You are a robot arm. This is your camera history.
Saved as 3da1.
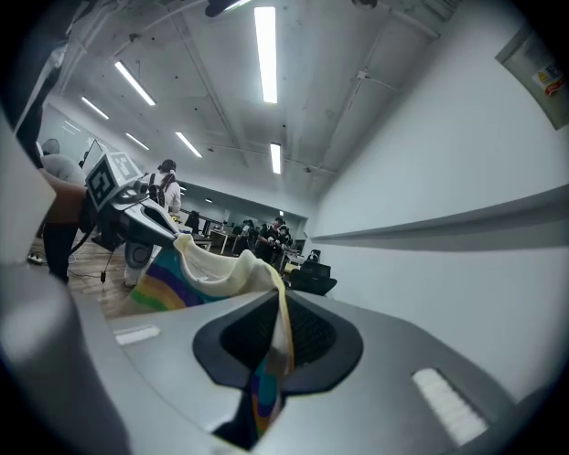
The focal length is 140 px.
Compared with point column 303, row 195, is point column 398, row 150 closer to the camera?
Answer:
Yes
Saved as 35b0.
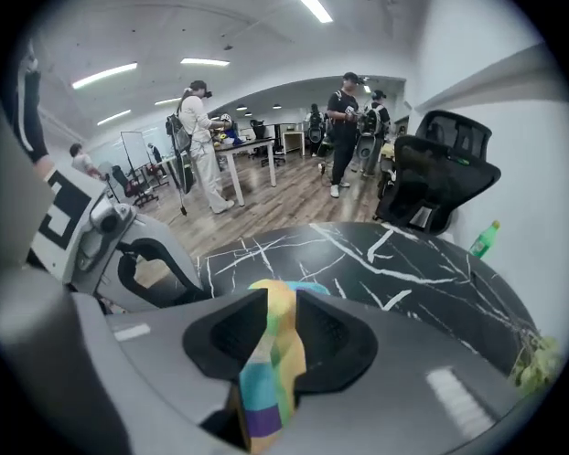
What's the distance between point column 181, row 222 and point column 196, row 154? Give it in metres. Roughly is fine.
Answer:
1.0 m
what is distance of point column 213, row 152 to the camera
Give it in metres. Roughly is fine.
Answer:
1.4 m
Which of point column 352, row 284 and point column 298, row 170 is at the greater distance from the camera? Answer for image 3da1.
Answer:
Point column 298, row 170
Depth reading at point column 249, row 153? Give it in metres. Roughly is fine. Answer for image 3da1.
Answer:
3.9 m
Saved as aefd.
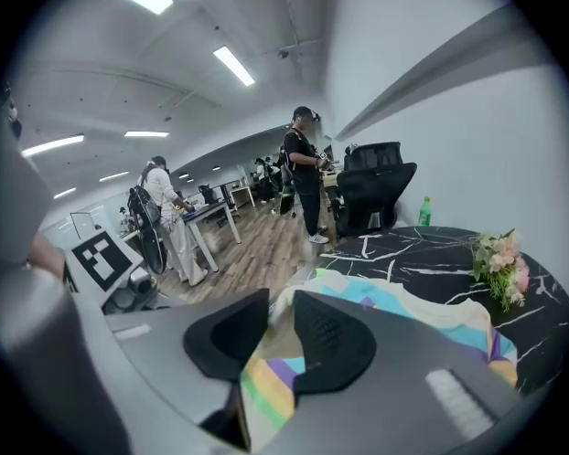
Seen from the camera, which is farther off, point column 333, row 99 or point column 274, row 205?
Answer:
Point column 274, row 205
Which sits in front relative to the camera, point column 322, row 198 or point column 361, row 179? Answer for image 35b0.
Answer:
Point column 322, row 198
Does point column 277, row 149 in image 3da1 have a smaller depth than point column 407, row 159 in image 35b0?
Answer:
No
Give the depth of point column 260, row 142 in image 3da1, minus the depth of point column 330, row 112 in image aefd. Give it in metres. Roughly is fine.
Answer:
0.7 m
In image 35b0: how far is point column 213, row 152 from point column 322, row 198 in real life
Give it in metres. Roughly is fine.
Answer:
1.5 m
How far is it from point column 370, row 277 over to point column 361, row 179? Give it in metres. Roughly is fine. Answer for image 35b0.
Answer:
2.6 m
